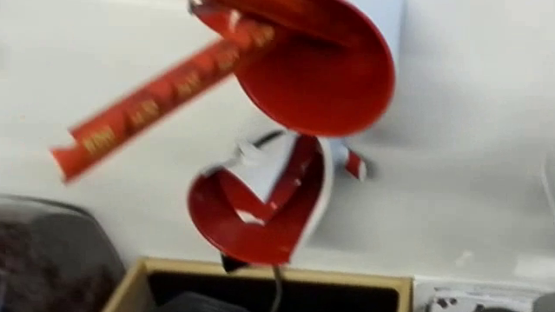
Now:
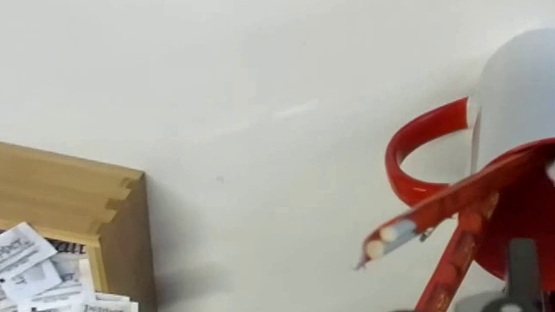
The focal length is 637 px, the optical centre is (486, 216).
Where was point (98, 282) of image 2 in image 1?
out of view
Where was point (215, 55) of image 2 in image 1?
out of view
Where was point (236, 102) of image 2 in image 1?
out of view
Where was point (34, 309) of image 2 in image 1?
out of view
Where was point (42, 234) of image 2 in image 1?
out of view
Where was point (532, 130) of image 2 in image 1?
out of view
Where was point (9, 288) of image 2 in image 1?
out of view
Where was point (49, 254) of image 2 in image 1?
out of view
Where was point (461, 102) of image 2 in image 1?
out of view
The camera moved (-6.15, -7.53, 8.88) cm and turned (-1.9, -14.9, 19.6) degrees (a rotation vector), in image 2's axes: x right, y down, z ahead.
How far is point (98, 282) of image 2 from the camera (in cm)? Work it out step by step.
Same point in image 1: out of view, so can't triangulate
Depth by eye: about 38.4 cm
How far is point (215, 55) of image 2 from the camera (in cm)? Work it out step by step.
Same point in image 1: out of view, so can't triangulate
Depth by eye: about 34.4 cm
